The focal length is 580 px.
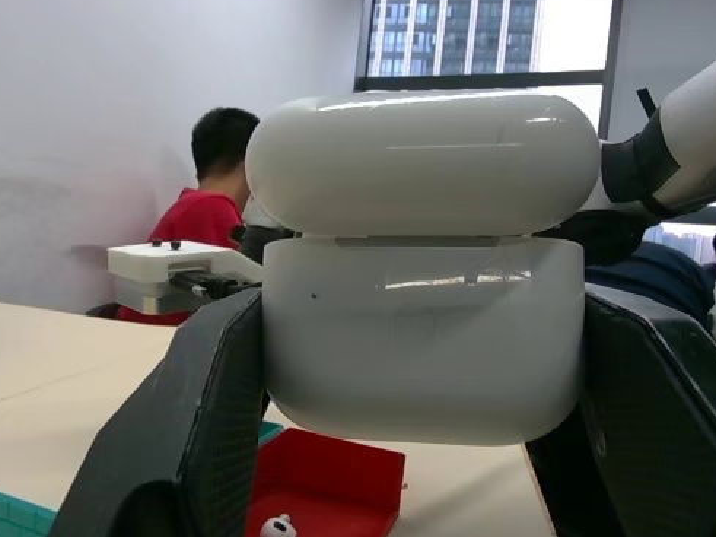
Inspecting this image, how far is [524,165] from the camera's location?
0.257ft

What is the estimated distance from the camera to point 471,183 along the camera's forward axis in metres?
0.080

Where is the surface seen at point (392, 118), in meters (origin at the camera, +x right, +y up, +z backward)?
(0.005, 0.021, -0.080)

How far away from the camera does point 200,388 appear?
0.223 feet

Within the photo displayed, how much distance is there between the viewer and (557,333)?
85 millimetres

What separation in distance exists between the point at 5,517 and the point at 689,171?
0.367m

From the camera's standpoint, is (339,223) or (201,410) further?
(339,223)

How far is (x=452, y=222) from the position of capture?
0.084 m

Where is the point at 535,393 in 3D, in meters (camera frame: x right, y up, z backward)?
(0.025, -0.018, -0.083)

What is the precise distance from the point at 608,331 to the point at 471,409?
2.2 cm

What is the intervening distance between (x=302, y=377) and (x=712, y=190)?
31.0cm

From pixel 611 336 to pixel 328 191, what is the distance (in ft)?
0.147

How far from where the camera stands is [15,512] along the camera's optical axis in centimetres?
23.0

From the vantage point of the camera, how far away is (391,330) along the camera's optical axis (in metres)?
0.086

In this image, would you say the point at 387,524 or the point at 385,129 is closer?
the point at 385,129

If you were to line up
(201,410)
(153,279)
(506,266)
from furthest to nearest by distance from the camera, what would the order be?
(153,279) > (506,266) > (201,410)

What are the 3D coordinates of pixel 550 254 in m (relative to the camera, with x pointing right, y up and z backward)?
(0.029, 0.002, -0.088)

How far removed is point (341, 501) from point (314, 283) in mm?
269

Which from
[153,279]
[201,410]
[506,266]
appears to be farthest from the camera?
[153,279]

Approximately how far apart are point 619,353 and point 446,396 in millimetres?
24

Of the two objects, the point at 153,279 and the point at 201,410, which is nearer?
the point at 201,410

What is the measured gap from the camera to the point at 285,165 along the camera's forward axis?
0.081 m

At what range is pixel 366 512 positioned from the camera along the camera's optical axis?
31.7 cm
